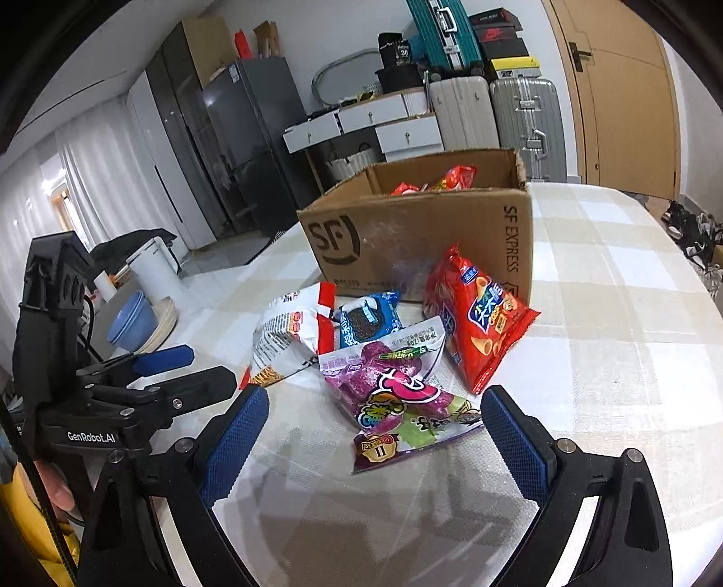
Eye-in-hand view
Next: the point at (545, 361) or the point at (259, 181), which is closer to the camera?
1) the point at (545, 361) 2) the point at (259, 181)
1
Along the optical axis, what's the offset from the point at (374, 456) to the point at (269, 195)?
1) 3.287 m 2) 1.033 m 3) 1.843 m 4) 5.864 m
3
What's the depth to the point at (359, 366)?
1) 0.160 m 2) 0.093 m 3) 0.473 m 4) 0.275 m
1
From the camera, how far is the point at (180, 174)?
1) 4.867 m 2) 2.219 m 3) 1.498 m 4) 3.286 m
2
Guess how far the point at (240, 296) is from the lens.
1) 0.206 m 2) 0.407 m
2
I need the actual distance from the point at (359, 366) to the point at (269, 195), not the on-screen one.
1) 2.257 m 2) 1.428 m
1
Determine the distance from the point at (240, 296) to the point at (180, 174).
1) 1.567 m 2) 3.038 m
2
